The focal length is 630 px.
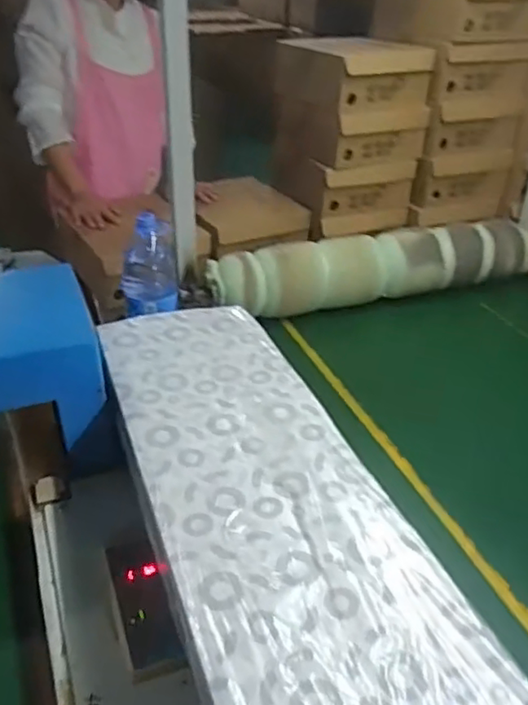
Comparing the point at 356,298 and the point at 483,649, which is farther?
the point at 356,298

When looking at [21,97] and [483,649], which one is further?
[21,97]

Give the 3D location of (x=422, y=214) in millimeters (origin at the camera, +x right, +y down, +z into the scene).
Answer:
(379, -329, 1516)

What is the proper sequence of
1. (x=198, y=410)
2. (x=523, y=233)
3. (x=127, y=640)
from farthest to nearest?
(x=523, y=233) → (x=198, y=410) → (x=127, y=640)

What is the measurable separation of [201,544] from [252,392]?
0.968 feet

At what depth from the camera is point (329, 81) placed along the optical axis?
1318 mm

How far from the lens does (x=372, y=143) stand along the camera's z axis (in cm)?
138.5

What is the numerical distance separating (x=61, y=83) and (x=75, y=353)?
82.3 cm

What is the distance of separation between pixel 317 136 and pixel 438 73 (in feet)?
0.964

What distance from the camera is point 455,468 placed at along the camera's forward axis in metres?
1.638

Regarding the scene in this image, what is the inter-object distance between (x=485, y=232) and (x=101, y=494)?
1002mm

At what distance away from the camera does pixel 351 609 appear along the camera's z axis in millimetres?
652

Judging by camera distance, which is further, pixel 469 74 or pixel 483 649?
pixel 469 74

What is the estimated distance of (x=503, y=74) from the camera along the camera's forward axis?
4.616 feet

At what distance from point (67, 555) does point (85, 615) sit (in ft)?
0.320

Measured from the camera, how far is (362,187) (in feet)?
4.692

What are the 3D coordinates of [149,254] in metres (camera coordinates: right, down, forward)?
(-0.208, -0.177, 1.139)

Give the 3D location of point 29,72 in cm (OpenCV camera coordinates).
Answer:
(-53.0, -63.2, 141.7)

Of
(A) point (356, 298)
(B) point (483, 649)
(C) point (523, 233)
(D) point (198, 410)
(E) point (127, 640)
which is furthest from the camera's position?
(C) point (523, 233)

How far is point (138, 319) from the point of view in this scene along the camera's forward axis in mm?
1136

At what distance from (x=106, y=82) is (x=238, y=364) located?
844 mm

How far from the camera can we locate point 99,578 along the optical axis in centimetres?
83.6

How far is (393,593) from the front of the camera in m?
0.671
